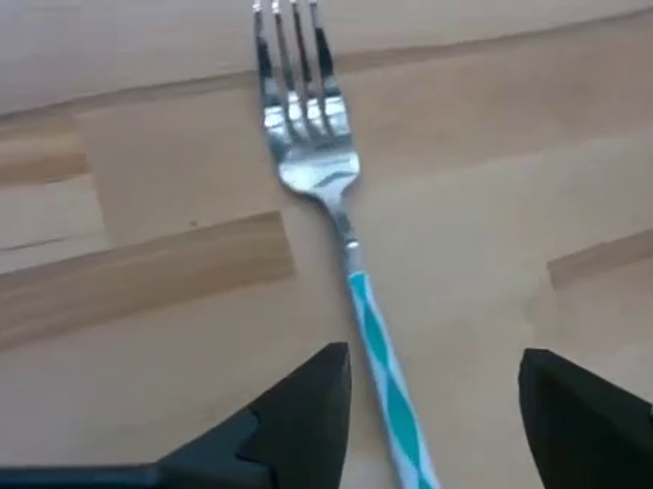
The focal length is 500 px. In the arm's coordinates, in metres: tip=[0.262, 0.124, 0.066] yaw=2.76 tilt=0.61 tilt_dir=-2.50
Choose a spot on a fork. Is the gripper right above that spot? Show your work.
Fork: at (358, 290)
Going straight down, the gripper lands at: (359, 364)
Error right in the picture ≈ -0.001 m
Error up in the picture ≈ 0.026 m
Picture right, in the arm's axes = (cos(yaw), sin(yaw)) = (cos(2.76), sin(2.76)) = (-0.928, 0.372)
Picture up, in the arm's axes = (-sin(yaw), cos(yaw)) = (-0.372, -0.928)
Move = error right × picture right + error up × picture up = -0.001 × (-0.928, 0.372) + 0.026 × (-0.372, -0.928) = (-0.009, -0.025) m
Goal = tip + move = (0.262, 0.124) + (-0.009, -0.025) = (0.253, 0.099) m
Distance to move = √((-0.009)² + (-0.025)²) = 0.027 m
Lined up (within 0.02 m)? 0.027 ≥ 0.02, so no
